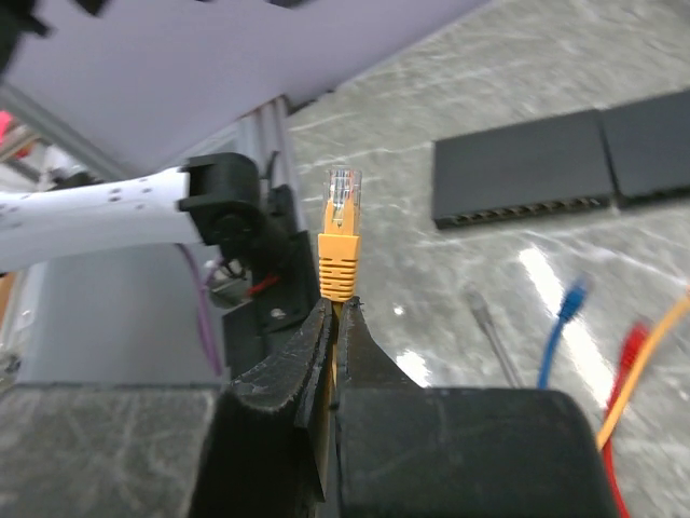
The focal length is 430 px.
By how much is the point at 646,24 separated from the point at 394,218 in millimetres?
338

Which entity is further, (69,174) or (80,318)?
(69,174)

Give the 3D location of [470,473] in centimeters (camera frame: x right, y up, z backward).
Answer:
(0.8, -1.5, -3.0)

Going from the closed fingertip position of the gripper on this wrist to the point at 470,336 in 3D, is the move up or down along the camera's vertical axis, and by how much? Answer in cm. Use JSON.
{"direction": "down", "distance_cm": 5.2}

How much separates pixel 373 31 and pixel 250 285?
0.409 meters

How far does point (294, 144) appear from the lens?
1.987ft

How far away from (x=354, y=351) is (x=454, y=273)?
32.9cm

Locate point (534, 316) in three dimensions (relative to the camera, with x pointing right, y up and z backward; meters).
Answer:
(0.154, -0.051, -0.360)

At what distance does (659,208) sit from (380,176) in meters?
0.279

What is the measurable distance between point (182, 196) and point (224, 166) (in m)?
0.049

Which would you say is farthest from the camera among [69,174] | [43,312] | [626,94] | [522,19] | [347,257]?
[69,174]

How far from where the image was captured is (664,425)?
0.954 ft

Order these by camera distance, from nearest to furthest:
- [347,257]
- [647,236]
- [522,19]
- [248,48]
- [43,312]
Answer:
[347,257] → [647,236] → [522,19] → [248,48] → [43,312]

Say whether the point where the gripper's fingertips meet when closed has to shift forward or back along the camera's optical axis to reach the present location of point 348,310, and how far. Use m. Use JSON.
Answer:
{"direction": "back", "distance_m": 0.021}

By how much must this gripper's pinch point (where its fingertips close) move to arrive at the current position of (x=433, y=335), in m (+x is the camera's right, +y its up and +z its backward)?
(0.080, -0.053, -0.241)

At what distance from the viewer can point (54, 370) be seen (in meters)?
0.594

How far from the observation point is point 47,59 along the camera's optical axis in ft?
1.816

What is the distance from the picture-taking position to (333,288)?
0.139 meters

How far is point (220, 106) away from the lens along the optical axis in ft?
2.174

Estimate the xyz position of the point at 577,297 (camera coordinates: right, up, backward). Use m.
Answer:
(0.183, -0.033, -0.344)

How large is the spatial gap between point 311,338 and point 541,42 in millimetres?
533

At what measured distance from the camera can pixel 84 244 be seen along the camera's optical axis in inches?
15.93

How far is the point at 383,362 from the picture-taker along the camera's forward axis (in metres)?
0.089

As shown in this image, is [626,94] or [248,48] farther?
[248,48]

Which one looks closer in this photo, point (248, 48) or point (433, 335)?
point (433, 335)

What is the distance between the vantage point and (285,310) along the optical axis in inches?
18.23

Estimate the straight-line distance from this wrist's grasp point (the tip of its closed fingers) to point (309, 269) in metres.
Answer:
0.335
